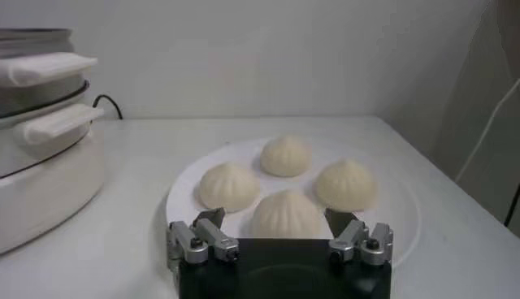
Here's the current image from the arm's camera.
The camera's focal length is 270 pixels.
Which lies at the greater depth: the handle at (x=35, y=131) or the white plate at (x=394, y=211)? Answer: white plate
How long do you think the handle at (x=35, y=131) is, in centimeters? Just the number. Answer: 9.8
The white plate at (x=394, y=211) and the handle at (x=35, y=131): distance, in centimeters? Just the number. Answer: 40.6
